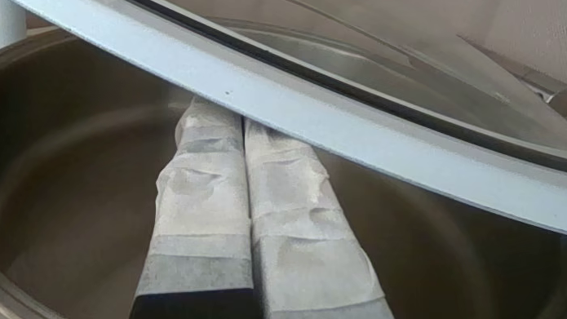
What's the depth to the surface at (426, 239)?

0.305 meters.

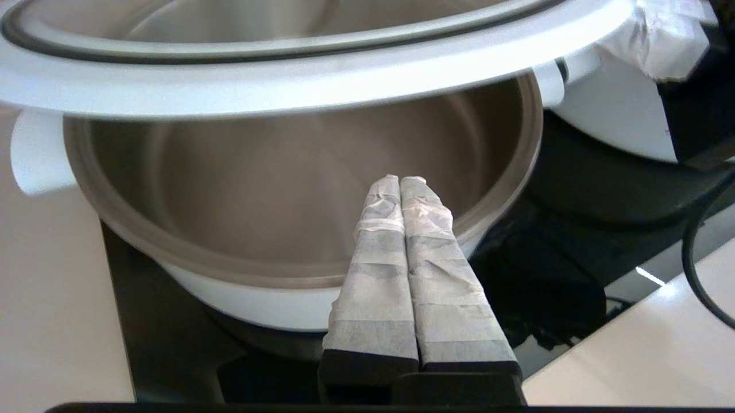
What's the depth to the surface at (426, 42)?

0.124 meters.

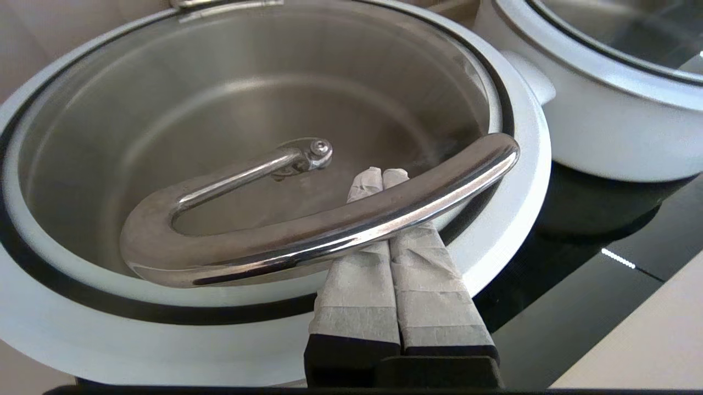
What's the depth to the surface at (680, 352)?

0.299 meters.

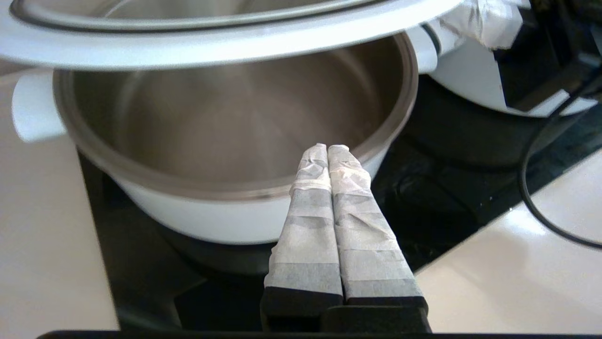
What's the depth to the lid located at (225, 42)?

0.135 meters.

